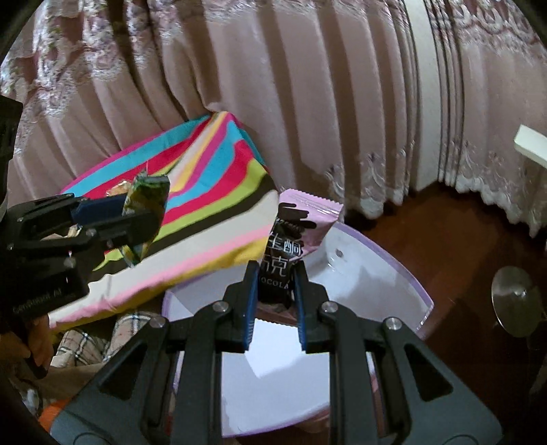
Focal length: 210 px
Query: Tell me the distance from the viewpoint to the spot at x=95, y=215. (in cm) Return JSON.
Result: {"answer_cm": 10.9}
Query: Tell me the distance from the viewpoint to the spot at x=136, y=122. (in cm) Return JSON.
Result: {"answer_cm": 60.5}
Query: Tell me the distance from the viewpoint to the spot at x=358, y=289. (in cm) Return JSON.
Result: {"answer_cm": 34.4}
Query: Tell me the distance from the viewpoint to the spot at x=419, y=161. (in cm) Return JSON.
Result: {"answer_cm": 105.5}
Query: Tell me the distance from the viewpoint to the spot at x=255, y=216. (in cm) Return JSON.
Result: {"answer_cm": 35.6}
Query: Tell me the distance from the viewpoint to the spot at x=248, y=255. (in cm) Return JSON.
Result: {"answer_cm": 30.7}
